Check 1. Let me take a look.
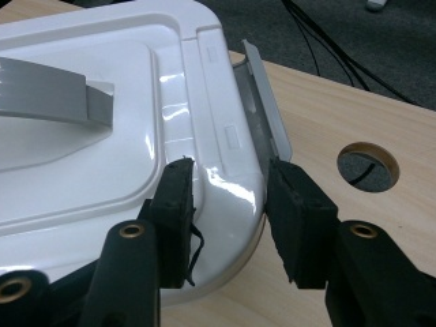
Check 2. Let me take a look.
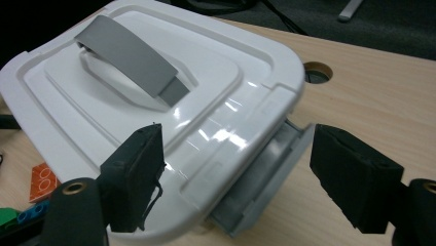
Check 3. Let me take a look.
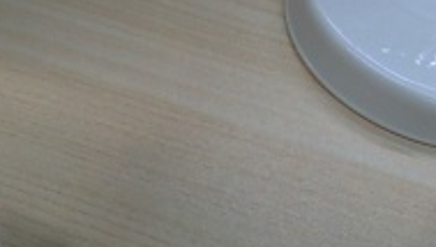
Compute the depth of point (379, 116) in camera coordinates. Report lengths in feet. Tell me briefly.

0.4 ft from the camera.

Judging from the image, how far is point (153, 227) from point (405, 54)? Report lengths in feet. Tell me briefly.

My estimate is 0.2 ft.

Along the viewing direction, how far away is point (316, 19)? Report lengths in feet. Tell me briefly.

About 0.4 ft from the camera.

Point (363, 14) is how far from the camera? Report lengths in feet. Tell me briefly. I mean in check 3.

Point (363, 14) sits about 0.4 ft away.

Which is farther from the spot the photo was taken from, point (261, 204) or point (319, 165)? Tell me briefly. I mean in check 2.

Point (261, 204) is further away.

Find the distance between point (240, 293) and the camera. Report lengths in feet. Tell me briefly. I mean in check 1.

Roughly 0.7 ft from the viewpoint.

